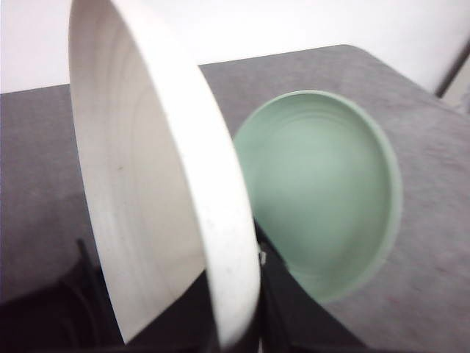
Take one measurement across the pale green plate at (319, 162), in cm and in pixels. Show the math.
Physical size: about 18.2 cm
Edge pixels: (271, 101), (378, 267)
Apparent size = sqrt((378 - 271)^2 + (267 - 101)^2) = 197 px
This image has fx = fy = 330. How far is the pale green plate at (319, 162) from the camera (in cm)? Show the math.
Depth = focal length * physical size / apparent size = 330 * 18.2 / 197 = 30.5 cm
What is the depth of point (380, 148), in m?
0.274
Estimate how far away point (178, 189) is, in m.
0.167
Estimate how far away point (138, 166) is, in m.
0.202
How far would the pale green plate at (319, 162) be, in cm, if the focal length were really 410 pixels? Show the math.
Depth = focal length * physical size / apparent size = 410 * 18.2 / 197 = 37.9 cm
